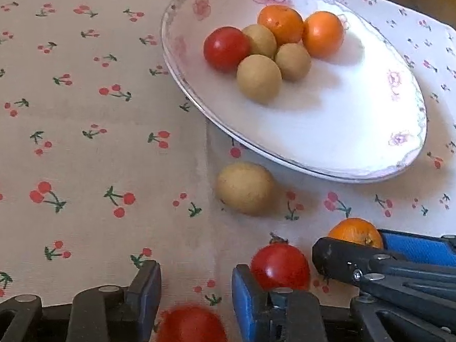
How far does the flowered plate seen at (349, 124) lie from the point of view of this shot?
9.4 in
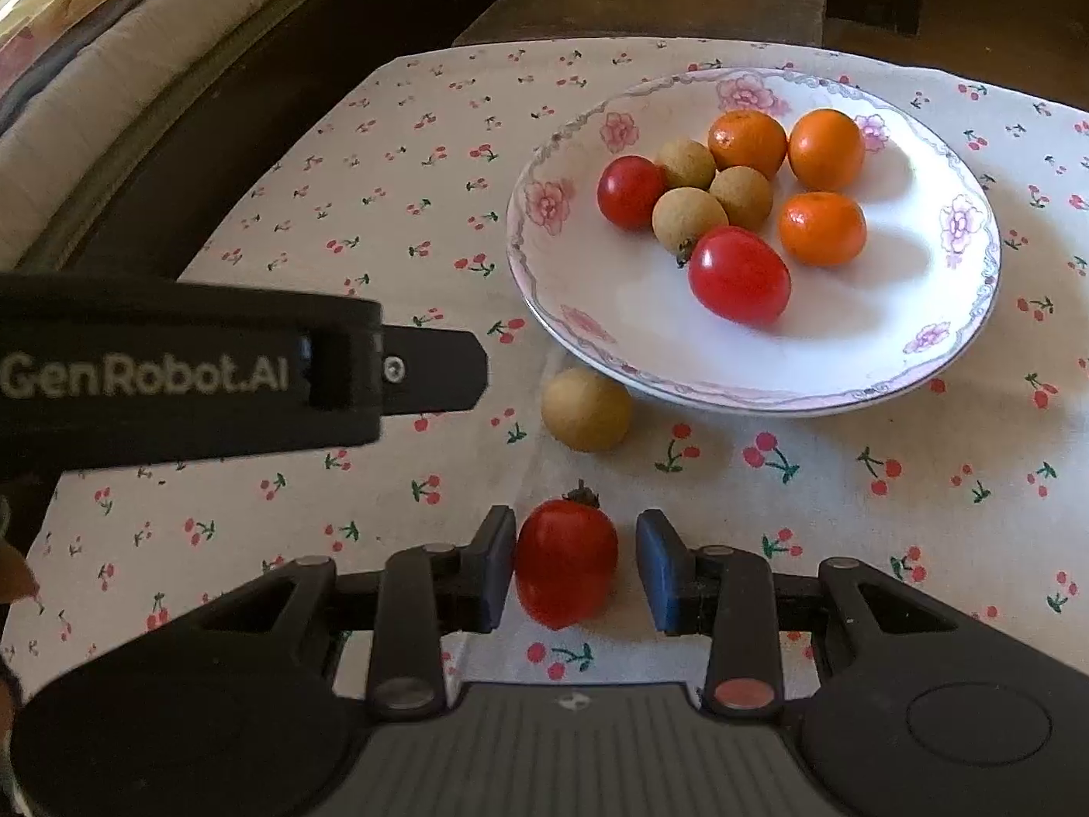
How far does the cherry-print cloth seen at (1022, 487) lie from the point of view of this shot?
5.8 in
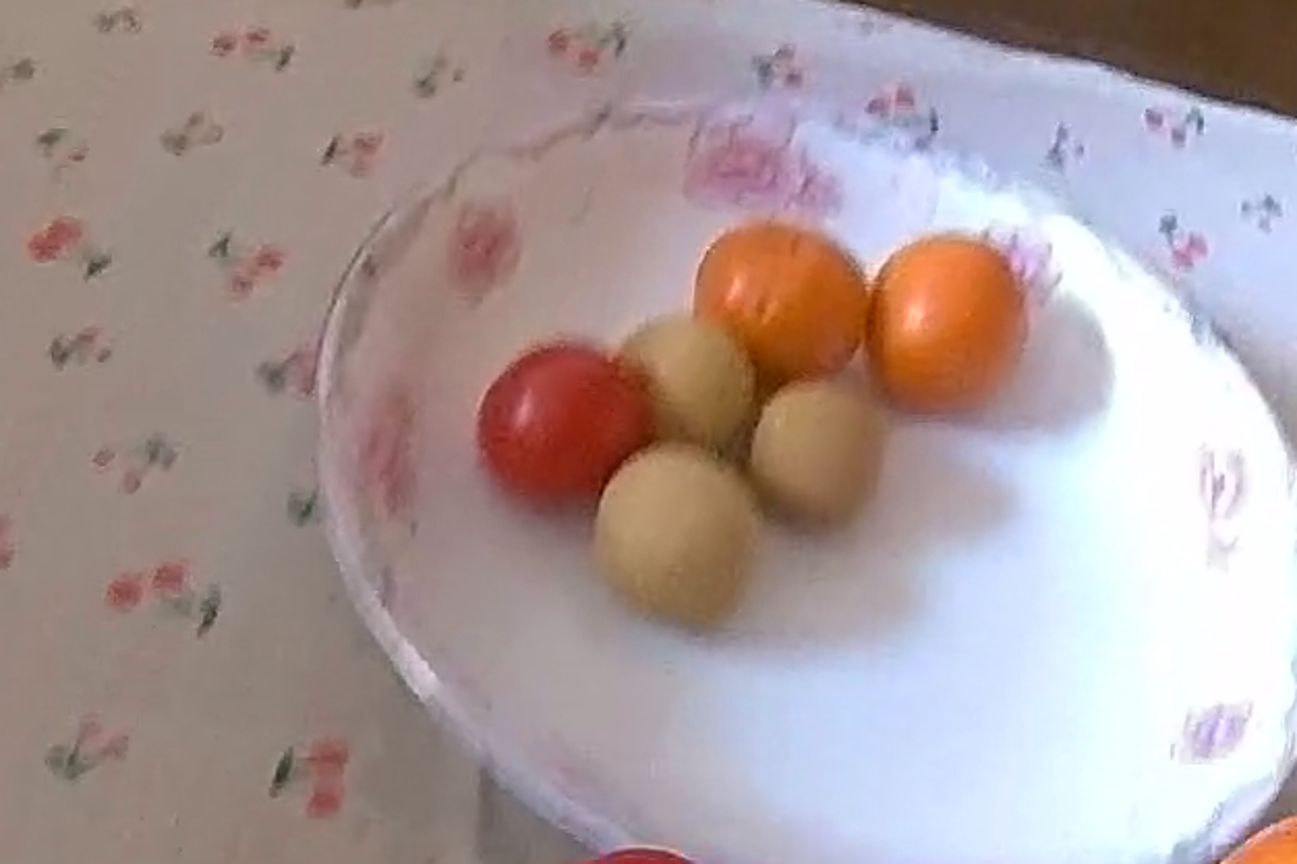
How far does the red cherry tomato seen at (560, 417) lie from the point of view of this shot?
10.1 in
